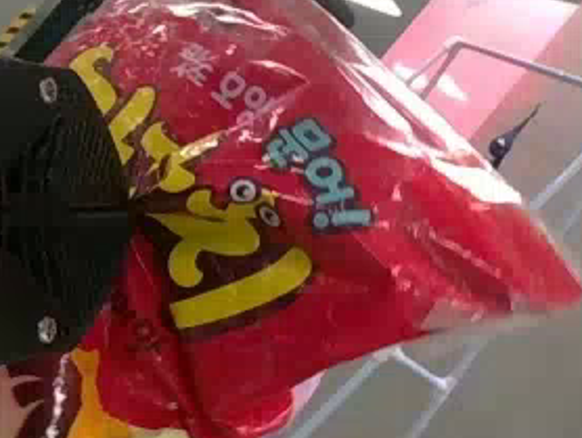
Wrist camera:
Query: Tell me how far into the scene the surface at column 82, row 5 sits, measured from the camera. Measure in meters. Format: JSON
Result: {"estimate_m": 1.632}
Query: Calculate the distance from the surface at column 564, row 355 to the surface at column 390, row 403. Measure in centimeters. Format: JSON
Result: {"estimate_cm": 37.1}
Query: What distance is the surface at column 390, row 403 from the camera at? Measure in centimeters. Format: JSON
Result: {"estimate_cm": 158.0}
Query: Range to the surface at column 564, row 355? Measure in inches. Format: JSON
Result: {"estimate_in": 53.4}
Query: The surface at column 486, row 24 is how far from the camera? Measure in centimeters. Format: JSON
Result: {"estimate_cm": 208.3}
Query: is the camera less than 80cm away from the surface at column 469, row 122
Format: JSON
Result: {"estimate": false}
